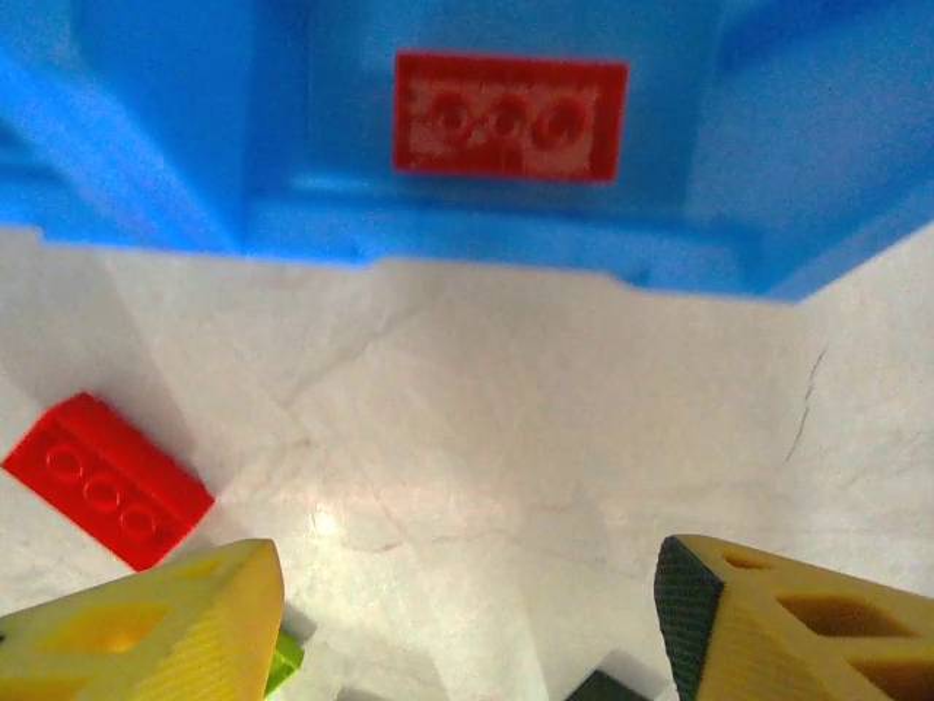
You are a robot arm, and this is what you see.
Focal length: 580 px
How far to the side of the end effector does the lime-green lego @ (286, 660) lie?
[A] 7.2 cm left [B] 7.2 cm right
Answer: A
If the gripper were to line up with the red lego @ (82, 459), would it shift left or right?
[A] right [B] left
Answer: B
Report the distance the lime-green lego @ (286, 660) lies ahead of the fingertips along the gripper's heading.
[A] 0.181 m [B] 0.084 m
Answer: B
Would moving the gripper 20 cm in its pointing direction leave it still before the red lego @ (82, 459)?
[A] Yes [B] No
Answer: B
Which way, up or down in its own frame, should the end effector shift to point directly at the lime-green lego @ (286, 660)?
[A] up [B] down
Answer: B
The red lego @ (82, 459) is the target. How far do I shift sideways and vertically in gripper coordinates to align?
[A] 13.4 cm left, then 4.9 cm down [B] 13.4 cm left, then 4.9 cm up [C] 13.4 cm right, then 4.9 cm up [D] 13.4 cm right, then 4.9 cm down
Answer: A
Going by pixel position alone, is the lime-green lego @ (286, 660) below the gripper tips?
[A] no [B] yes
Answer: B
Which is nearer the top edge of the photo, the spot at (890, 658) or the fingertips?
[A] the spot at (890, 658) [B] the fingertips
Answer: B
